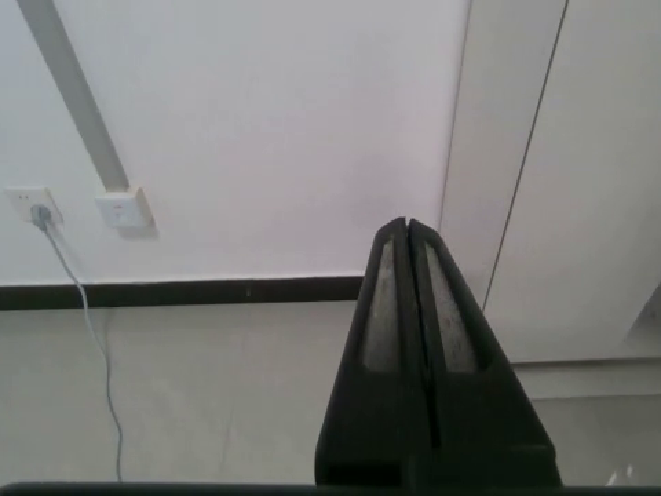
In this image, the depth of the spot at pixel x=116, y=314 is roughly 85.0 cm.
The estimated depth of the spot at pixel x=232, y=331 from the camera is 81.6 cm.
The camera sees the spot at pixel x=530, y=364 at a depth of 71.5 cm.
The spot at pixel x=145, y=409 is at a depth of 73.3 cm.
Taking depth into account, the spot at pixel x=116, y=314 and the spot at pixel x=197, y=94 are 46.1 cm apart.
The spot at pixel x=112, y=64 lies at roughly 58.1 cm from the camera.
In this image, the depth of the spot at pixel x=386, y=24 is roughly 54.5 cm.
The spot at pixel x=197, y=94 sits 60.4 cm from the camera.
